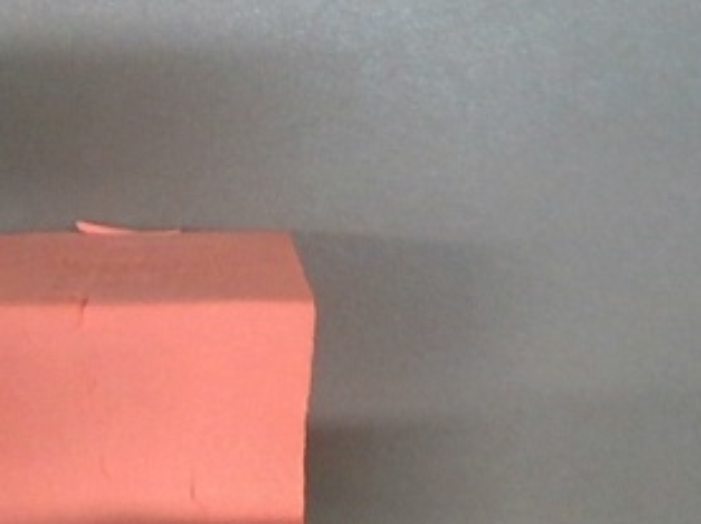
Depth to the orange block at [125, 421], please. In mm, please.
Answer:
157 millimeters.
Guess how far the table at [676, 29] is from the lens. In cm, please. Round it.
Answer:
21 centimeters.
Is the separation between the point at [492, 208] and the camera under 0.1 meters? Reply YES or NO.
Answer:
NO.
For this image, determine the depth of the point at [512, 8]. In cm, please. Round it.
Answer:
21 centimeters.
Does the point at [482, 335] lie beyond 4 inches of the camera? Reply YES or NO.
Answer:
YES.
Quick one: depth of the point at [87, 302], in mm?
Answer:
155 millimeters.
